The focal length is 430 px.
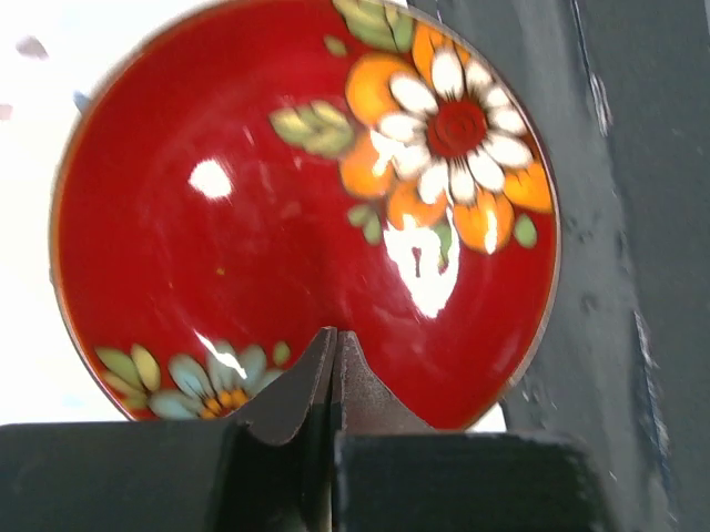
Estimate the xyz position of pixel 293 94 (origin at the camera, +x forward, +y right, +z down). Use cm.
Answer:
(13.4, -2.1, -5.4)

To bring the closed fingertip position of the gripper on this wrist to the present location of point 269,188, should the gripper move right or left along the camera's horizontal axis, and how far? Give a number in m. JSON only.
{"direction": "left", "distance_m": 0.022}

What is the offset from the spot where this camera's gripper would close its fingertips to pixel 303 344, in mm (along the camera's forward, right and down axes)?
(3, -12, 2)

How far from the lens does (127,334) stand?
0.441 feet

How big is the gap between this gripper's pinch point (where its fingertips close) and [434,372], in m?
0.04

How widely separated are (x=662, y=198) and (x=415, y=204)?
4.18 inches

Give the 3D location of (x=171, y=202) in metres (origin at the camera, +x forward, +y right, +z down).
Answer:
(0.135, -0.060, -0.021)

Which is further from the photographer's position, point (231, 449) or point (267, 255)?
point (267, 255)

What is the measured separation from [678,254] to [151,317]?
0.20m

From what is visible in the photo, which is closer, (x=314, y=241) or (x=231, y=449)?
(x=231, y=449)

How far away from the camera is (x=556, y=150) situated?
168mm

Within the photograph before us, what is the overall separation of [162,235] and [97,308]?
1.15 inches

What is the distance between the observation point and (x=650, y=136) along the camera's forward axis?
0.553ft

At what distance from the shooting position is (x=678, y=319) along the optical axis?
176 mm

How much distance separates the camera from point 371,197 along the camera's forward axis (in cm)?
14.4

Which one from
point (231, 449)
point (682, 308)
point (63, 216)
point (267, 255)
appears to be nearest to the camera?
point (231, 449)

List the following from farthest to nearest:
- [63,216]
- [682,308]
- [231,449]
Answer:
1. [682,308]
2. [63,216]
3. [231,449]

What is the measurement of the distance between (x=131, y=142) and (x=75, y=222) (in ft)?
0.09

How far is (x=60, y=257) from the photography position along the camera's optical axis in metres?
0.12

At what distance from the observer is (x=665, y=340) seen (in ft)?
0.58

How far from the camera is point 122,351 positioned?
0.13 metres

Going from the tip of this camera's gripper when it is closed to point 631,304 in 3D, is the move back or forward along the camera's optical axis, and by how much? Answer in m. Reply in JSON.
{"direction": "forward", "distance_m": 0.027}

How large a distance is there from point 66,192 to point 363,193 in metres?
0.09

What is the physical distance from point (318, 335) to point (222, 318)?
35 mm

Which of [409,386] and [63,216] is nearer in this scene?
[63,216]

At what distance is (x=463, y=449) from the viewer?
3.3cm

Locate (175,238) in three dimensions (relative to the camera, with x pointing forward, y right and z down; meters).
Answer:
(0.138, -0.060, -0.010)
